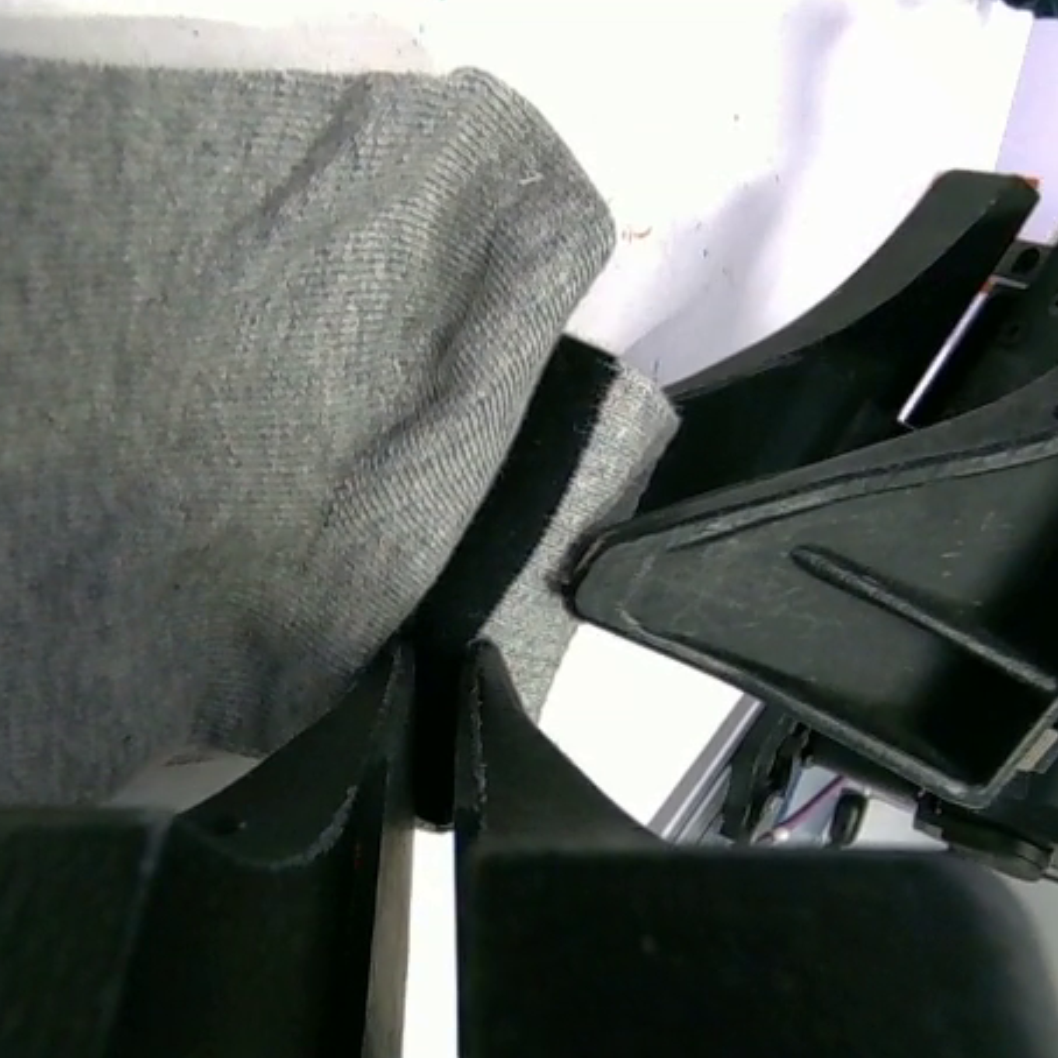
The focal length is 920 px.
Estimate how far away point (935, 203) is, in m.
0.192
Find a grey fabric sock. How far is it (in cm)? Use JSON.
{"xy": [140, 369], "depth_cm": 9.9}
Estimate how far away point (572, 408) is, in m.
0.144
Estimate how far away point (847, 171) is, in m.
0.301
